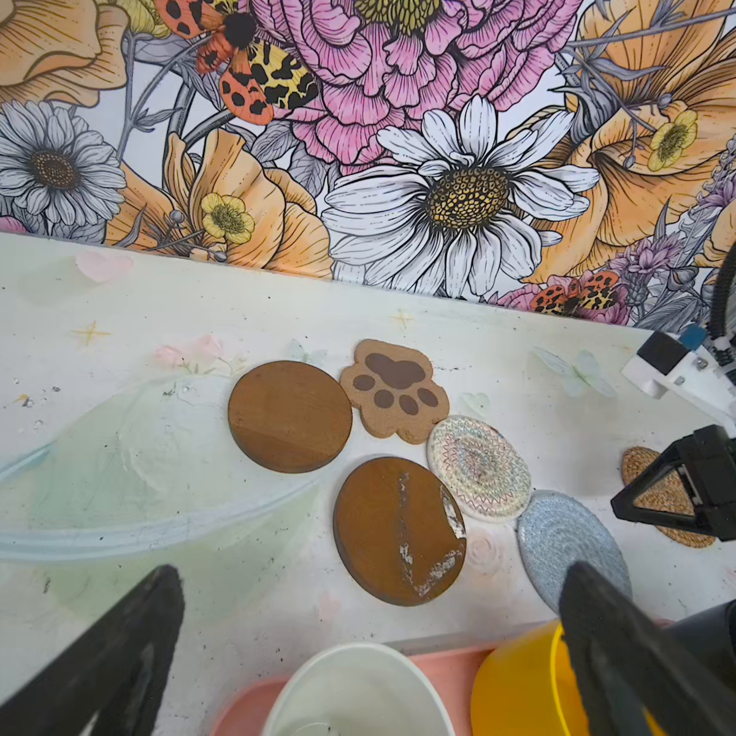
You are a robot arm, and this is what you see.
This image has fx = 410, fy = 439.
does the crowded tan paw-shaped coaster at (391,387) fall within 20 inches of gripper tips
Yes
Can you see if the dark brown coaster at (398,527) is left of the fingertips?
No
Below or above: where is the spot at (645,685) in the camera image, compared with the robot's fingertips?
Below
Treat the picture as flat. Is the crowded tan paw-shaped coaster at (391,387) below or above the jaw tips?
Above
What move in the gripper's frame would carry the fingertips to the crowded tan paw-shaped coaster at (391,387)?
Right 1 inch, down 5 inches and forward 12 inches
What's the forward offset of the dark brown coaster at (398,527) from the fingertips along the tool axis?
7 inches
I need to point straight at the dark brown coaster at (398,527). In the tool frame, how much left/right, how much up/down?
Right 1 inch and down 7 inches
